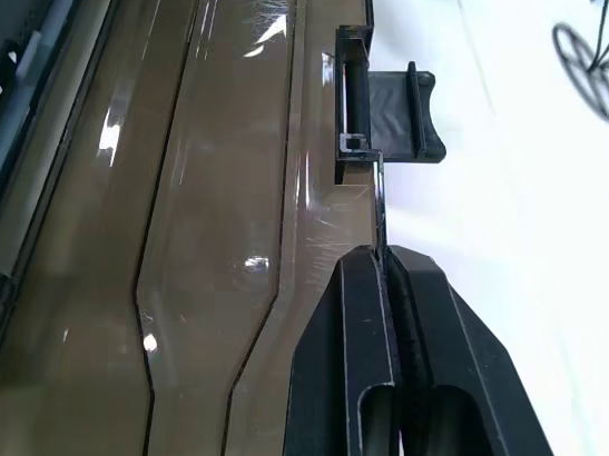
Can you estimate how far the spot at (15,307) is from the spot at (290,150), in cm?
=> roughly 8.5cm
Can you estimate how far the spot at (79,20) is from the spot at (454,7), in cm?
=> roughly 36.5cm
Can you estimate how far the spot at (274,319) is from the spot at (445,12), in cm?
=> roughly 36.8cm
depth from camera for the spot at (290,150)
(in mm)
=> I'd estimate 140mm.
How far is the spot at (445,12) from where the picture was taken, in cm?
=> Estimated at 38.5cm.
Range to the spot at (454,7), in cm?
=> 40.3cm.
